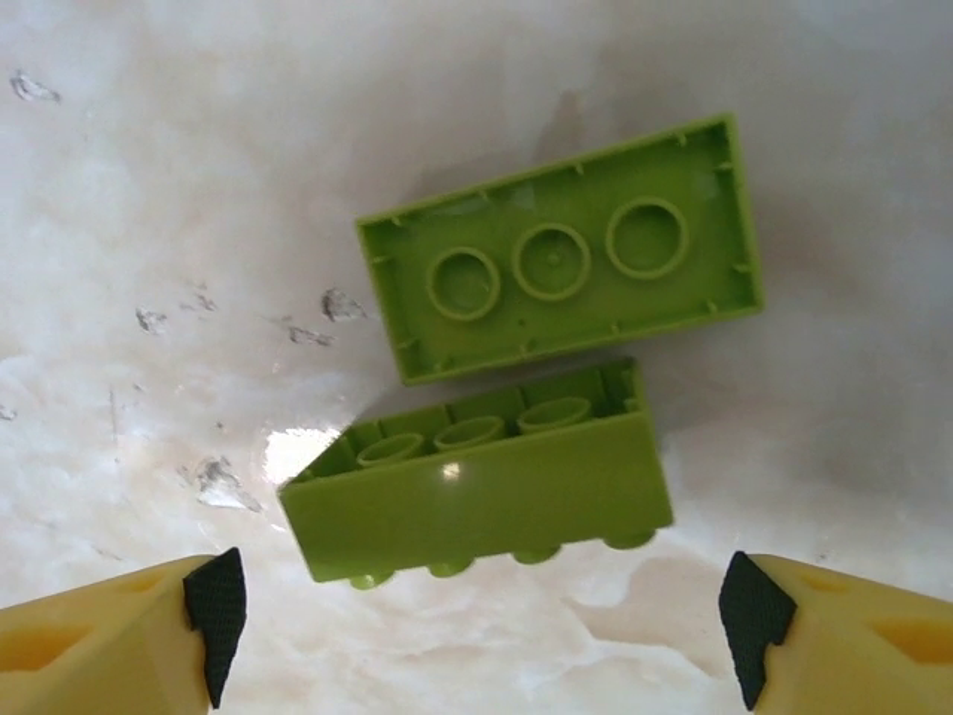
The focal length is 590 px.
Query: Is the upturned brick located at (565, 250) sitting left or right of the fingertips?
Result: right
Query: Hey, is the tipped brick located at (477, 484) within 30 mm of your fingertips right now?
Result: yes
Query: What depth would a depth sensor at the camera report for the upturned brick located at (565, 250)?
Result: 100 mm
